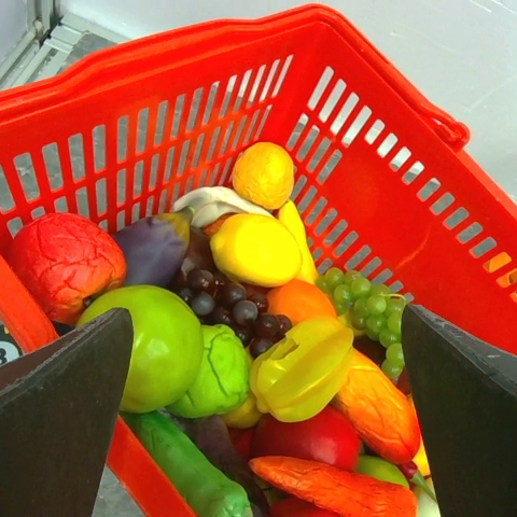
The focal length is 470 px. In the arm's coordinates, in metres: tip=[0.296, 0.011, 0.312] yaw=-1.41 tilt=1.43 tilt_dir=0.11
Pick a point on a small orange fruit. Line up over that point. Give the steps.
Small orange fruit: at (296, 301)
Going straight down, the gripper lands at: (168, 425)
Error right in the image ≈ 0.110 m
Error up in the image ≈ 0.123 m
Image right, in the arm's axes = (cos(yaw), sin(yaw)) = (cos(-1.41), sin(-1.41)) = (0.160, -0.987)
Image up, in the arm's axes = (-sin(yaw), cos(yaw)) = (0.987, 0.160)
Move = error right · image right + error up · image up = 0.110 · (0.160, -0.987) + 0.123 · (0.987, 0.160) = (0.139, -0.089) m
Goal = tip + move = (0.296, 0.011) + (0.139, -0.089) = (0.435, -0.078) m
Length of the move = √(0.139² + (-0.089)²) = 0.165 m
Lined up before the move (within 0.02 m)? 0.165 ≥ 0.02, so no
